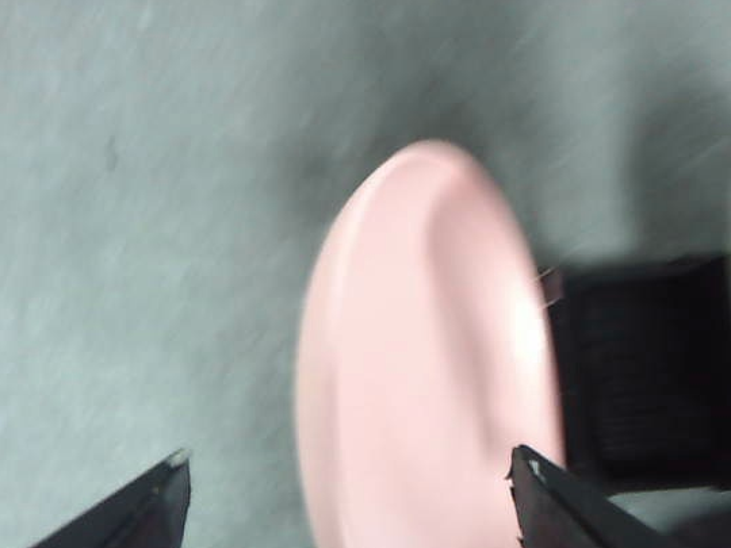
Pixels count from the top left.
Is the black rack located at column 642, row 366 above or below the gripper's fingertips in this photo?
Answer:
Above
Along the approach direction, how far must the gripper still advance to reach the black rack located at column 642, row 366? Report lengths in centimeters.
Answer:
18.5 cm
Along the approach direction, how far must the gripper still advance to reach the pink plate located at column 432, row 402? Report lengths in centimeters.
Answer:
12.9 cm
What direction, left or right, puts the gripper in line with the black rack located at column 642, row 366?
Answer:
Right
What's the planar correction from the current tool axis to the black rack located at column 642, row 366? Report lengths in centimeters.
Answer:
14.8 cm to the right, 6.3 cm down
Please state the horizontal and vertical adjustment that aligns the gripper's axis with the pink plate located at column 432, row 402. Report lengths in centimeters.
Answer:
3.3 cm to the right, 5.4 cm down
